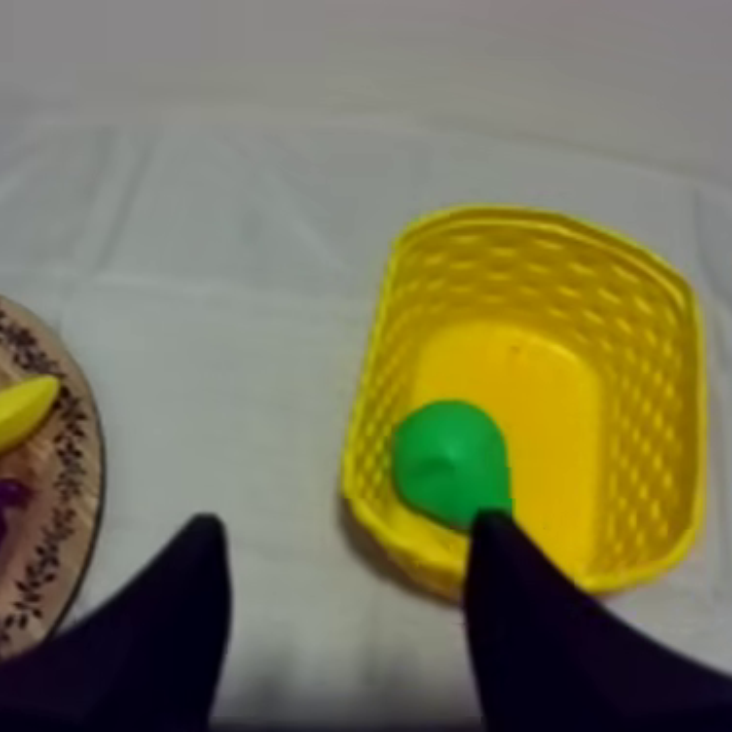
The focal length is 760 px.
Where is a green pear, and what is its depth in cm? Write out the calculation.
Position in the image: (446, 462)
Opposite edges: (451, 400), (451, 528)
Size in pixels = 528 − 400 = 128 px
True size ≈ 6.8 cm
Depth = focal length × true size ÷ size in pixels = 760 × 6.8 ÷ 128 = 40.4 cm
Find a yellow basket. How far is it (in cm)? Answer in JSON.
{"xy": [540, 236], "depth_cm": 42.6}
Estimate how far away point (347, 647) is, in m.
0.392
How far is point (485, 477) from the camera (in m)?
0.391
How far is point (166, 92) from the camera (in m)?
0.584
